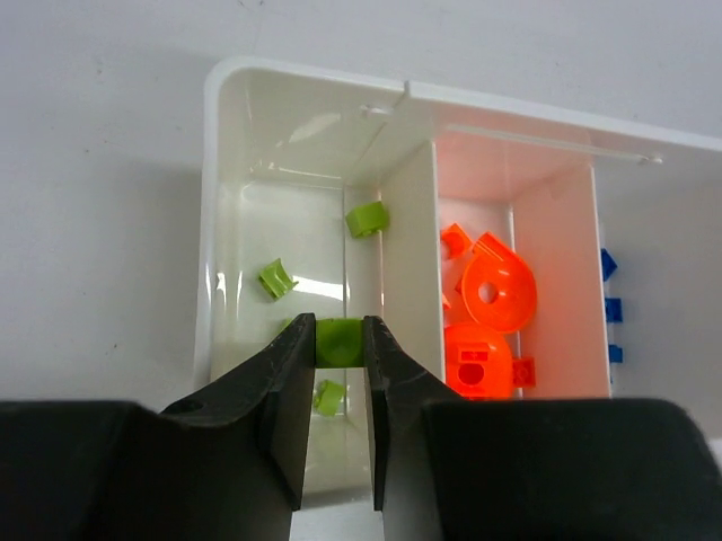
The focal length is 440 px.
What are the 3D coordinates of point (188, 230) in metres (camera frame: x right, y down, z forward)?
(-0.087, -0.023, 0.218)

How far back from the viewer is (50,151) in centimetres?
20.4

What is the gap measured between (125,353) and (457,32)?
0.900 feet

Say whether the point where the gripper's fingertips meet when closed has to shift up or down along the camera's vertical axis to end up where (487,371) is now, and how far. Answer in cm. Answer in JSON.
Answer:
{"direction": "down", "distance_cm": 3.3}

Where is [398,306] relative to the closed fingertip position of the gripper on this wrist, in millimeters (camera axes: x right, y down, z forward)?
(23, -2, 69)

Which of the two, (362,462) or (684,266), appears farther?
(684,266)

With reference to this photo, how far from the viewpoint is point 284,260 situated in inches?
9.02

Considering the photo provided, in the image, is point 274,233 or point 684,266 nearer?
point 274,233

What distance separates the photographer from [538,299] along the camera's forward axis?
247 mm

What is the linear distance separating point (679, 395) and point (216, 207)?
268 mm

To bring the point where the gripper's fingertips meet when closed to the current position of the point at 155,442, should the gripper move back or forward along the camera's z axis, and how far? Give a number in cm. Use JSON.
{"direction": "back", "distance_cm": 11.2}

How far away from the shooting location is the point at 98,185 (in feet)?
0.68

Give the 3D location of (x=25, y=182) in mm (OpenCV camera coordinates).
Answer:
(-155, -43, 199)

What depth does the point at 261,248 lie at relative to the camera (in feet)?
0.74

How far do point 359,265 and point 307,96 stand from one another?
101 millimetres

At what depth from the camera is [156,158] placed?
218mm

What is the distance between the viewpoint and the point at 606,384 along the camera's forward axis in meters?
0.20

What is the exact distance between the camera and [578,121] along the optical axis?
0.604ft

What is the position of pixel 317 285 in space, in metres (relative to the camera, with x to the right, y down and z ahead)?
(-0.024, 0.005, 0.232)

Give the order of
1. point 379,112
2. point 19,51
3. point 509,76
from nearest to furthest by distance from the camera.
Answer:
point 379,112
point 19,51
point 509,76

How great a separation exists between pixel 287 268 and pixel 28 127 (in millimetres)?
135

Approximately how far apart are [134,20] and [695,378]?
0.36 m

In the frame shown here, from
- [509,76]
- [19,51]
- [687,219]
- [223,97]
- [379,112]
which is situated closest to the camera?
[223,97]

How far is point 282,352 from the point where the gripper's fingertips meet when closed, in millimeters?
44

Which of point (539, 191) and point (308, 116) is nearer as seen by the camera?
point (308, 116)

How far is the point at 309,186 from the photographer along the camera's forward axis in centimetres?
23.8

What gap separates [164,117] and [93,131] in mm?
33
